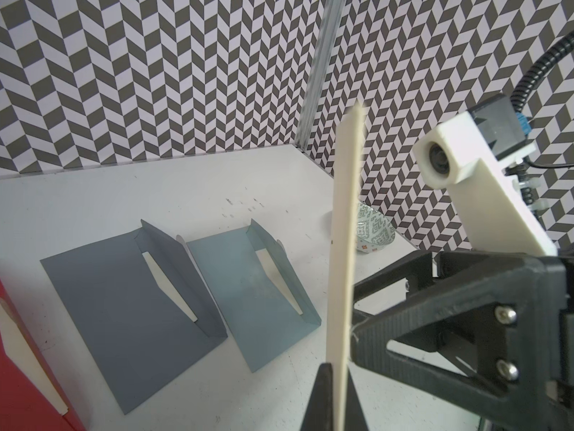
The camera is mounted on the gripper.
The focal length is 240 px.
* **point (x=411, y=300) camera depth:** 10.0 cm
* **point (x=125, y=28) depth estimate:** 44.7 cm
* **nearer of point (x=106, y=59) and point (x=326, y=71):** point (x=106, y=59)
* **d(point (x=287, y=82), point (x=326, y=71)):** 12.3 cm
